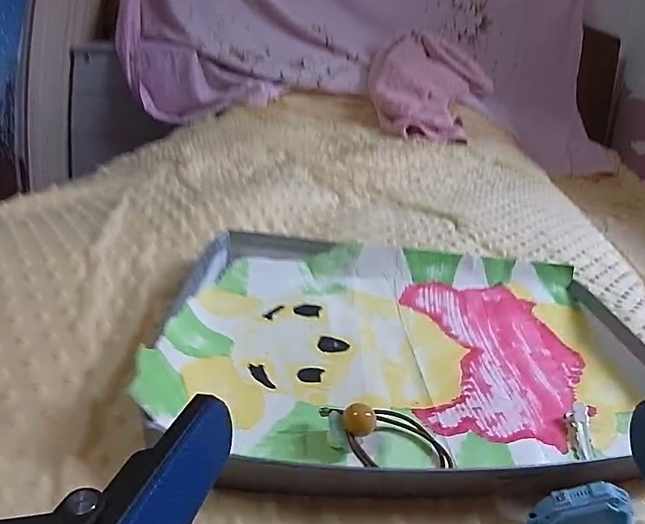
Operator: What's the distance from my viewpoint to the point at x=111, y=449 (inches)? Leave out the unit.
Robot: 8.6
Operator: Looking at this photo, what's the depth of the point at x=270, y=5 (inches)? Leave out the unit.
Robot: 52.3
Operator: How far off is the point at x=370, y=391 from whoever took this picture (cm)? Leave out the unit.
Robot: 29.4
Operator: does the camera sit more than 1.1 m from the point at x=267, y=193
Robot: nope
